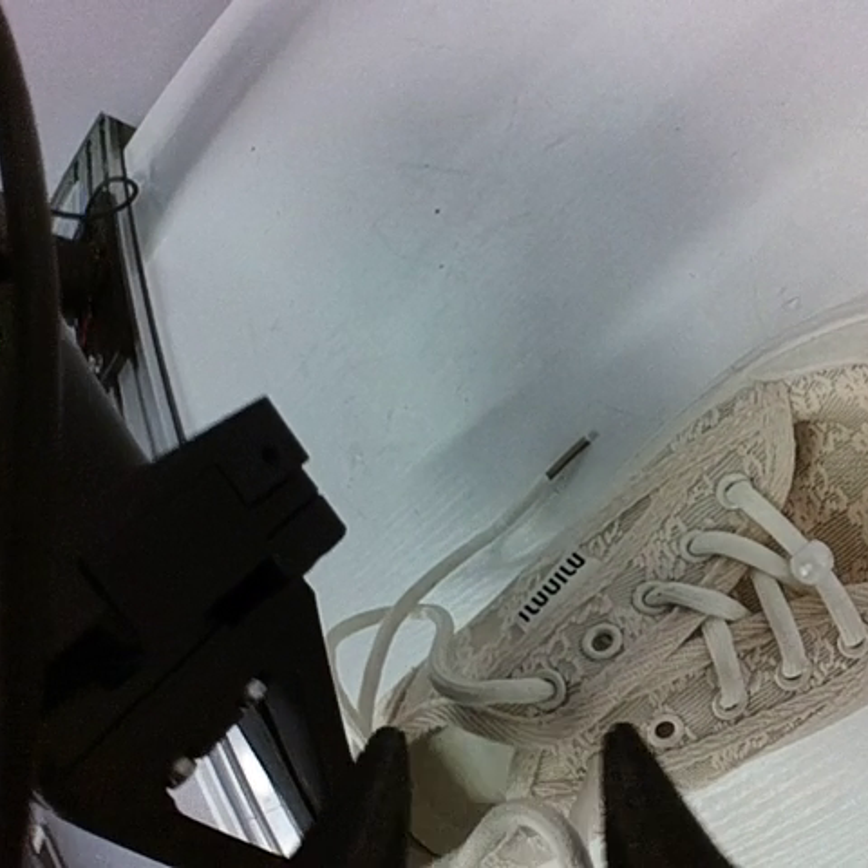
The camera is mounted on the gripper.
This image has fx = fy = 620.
Depth aside, aligning with the shoe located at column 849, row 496 needs a move of 8.2 centimeters right and 1.3 centimeters up.
Looking down the gripper's axis, the fingertips are behind the shoe by 5.6 centimeters.
